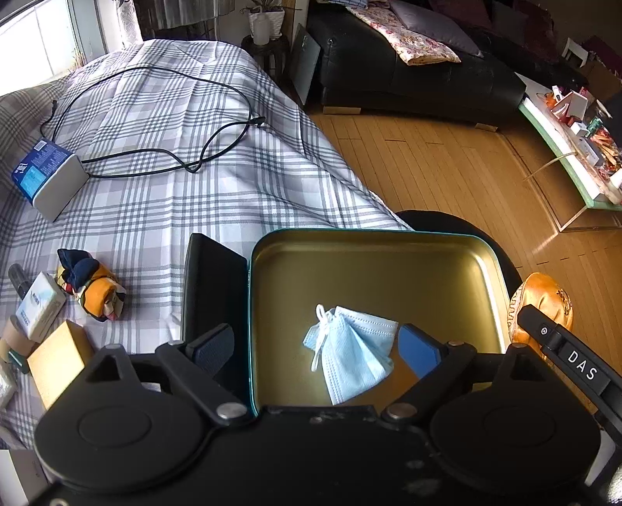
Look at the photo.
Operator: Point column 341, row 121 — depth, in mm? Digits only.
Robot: 1033
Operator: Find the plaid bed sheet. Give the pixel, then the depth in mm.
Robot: column 194, row 195, 329 millimetres
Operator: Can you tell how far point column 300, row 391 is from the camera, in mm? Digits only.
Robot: 246
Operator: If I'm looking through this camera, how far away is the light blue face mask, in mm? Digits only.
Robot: 236
